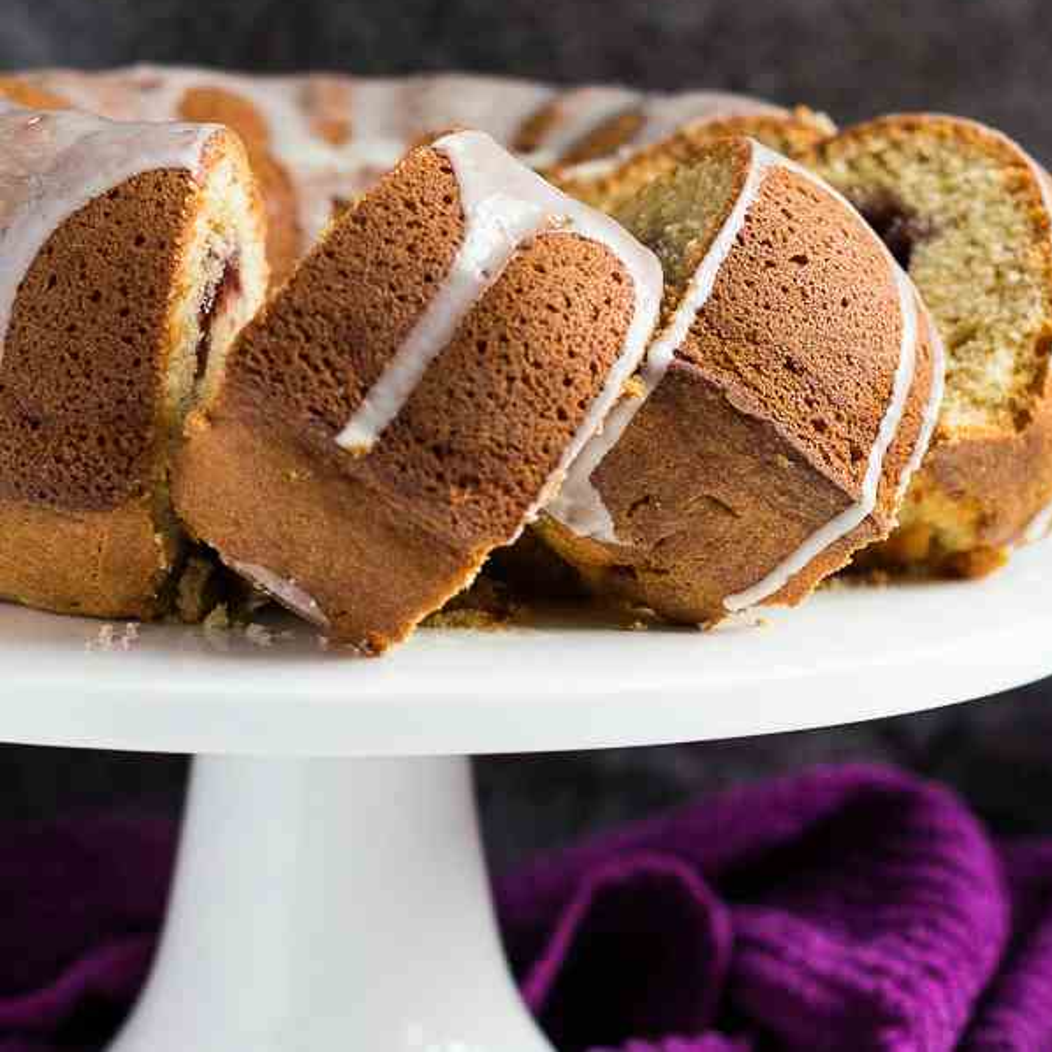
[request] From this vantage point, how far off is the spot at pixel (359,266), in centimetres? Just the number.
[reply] 54.7
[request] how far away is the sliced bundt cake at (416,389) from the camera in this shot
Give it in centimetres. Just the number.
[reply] 54.6
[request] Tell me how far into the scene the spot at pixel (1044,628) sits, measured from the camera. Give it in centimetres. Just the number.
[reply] 59.9
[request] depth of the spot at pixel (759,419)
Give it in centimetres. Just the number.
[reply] 56.4
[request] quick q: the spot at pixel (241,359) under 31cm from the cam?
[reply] no
